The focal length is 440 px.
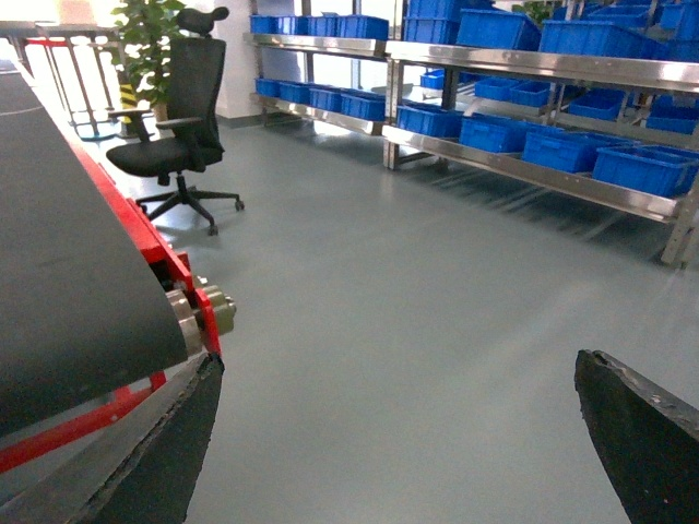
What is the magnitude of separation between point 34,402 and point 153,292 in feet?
0.521

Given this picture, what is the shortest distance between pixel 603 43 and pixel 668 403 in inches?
97.09

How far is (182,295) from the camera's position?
0.531 m

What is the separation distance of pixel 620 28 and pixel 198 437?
8.555 feet

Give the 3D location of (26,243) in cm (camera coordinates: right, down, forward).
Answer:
(-47.3, -4.1, 62.5)

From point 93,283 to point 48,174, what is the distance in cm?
50.2

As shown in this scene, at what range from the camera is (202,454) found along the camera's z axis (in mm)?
91

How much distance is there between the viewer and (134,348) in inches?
18.91

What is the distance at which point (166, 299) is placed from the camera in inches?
20.36

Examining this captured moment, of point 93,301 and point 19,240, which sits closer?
point 93,301

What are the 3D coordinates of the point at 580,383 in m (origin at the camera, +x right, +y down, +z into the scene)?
(0.051, 0.026, 0.100)

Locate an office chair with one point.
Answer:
(180,131)

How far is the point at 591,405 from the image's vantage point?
9.5 cm

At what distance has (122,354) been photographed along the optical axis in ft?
1.554

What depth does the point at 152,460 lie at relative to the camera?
0.072 m

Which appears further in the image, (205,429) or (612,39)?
(612,39)

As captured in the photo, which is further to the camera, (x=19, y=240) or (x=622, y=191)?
(x=622, y=191)

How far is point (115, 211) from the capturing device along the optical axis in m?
0.732
